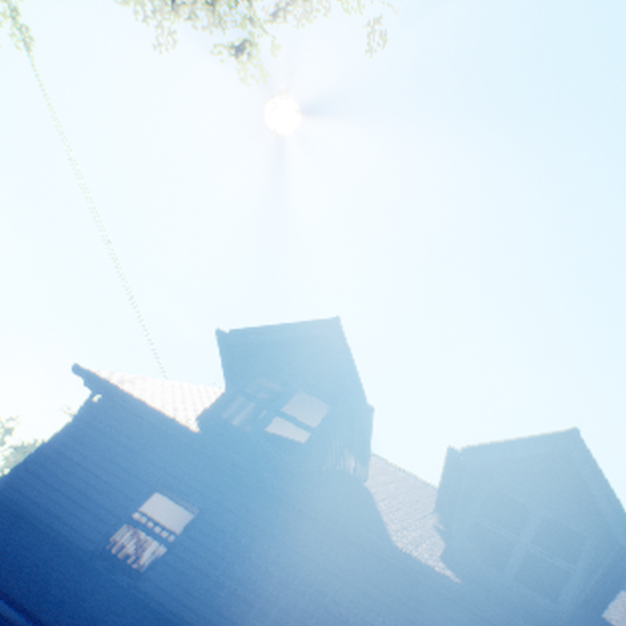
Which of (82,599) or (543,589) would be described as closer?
(82,599)

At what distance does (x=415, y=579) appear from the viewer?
9.25 meters

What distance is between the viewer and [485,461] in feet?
34.1

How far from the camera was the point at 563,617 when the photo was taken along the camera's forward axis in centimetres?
897

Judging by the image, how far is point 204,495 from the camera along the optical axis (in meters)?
10.5

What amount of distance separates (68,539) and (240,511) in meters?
2.56

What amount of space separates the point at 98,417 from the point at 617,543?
8.98 metres

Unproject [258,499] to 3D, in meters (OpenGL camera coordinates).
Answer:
(-0.83, -3.10, -10.41)

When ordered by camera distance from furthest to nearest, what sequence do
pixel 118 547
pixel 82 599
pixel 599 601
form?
pixel 118 547 > pixel 599 601 > pixel 82 599

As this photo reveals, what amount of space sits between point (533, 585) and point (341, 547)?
768cm

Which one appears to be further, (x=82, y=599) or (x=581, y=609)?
(x=581, y=609)

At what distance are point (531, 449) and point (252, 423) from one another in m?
5.97

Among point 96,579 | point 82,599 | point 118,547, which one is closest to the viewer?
point 82,599

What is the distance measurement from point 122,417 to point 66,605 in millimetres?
3754

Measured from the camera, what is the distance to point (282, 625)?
8.94m

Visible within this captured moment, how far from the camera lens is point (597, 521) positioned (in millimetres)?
10057

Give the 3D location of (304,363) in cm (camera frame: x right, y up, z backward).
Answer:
(-10, -109, -1278)

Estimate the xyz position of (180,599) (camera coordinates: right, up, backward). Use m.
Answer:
(-1.86, -4.19, -9.29)

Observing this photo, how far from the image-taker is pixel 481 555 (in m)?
15.3

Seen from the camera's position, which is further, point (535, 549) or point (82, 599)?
point (535, 549)

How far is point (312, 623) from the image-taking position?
892 cm

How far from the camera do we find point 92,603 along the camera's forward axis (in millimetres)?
8734

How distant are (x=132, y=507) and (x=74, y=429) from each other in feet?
6.55
